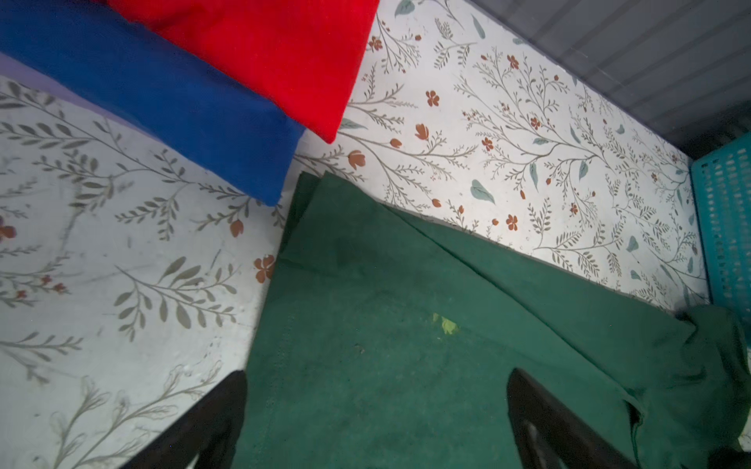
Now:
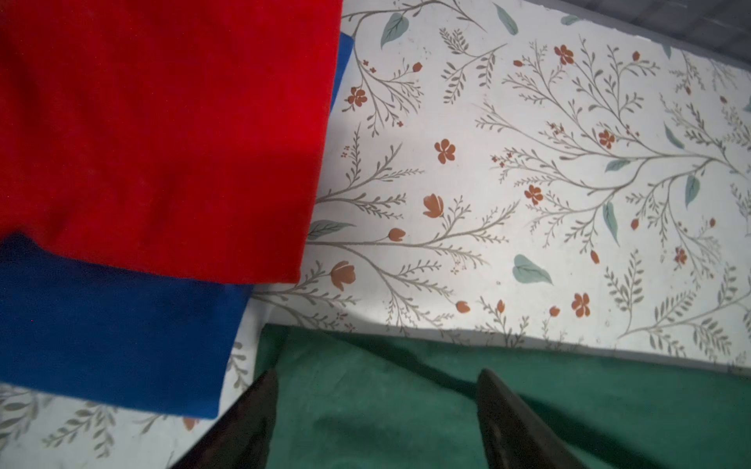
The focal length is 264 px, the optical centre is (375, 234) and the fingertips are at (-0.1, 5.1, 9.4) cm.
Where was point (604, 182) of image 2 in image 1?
[532, 149]
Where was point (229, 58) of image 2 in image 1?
out of view
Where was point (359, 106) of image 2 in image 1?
[377, 50]
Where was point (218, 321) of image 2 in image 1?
[283, 141]
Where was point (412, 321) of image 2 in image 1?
[402, 203]
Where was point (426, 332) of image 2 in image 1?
[411, 212]
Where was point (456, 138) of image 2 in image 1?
[440, 92]
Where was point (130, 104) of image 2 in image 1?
out of view
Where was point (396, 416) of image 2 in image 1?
[391, 250]
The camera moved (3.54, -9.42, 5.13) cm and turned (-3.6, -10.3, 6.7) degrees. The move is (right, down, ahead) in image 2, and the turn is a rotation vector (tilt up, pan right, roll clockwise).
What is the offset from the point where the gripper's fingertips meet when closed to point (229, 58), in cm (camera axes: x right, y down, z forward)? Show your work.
In image 1: out of view, so can't triangulate
Depth by eye ≈ 10.0 cm
Right of the camera ≈ -5.6 cm
Down from the camera ≈ -6.3 cm
Offset = (right, down, depth) - fingertips = (-5.6, -6.3, 10.0) - (-0.1, 5.1, 9.4) = (-5.5, -11.4, 0.6) cm
Between the fingers? no
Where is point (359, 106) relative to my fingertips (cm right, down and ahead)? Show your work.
In image 1: (377, 50)
Lens distortion: small, but non-square pixels can throw off triangulation
Depth by eye ≈ 18.0 cm
Right of the camera ≈ -1.1 cm
Down from the camera ≈ -8.2 cm
Offset = (right, down, depth) - fingertips = (-1.1, -8.2, 18.0) - (-0.1, 5.1, 9.4) = (-1.0, -13.3, 8.6) cm
Between the fingers? no
